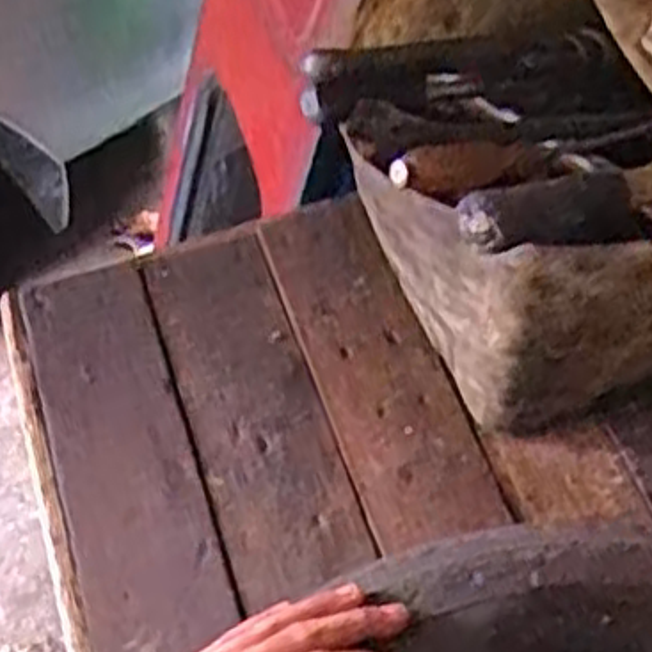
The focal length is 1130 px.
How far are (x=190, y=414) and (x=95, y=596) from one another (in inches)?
5.81

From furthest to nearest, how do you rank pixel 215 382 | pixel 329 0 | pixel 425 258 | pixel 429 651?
pixel 329 0 > pixel 215 382 > pixel 425 258 > pixel 429 651

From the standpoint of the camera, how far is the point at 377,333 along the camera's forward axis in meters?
0.84

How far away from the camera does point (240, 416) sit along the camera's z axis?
806mm

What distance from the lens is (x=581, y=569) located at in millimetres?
539

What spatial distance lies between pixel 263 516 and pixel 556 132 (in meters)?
0.32

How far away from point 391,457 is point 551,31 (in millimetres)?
312

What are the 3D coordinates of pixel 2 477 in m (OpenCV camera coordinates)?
(-0.462, 0.216, 1.606)

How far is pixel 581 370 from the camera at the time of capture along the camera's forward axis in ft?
2.45

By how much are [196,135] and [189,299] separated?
19.98 inches

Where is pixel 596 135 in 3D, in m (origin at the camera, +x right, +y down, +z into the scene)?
(0.182, -0.128, 0.768)

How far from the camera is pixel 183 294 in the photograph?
874 mm

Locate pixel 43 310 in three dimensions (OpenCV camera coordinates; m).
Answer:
(-0.216, -0.012, 0.865)

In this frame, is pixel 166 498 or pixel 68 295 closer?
pixel 166 498

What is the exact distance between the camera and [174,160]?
55.27 inches

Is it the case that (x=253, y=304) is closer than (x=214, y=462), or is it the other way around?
(x=214, y=462)

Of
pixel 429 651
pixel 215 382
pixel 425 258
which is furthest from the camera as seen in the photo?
pixel 215 382

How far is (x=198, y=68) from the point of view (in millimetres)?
1274

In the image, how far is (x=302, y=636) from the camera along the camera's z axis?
1.641 feet

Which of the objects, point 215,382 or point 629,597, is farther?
point 215,382

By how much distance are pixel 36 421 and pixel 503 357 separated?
1.107 ft

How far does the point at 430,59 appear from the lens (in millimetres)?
736

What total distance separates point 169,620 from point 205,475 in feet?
0.35
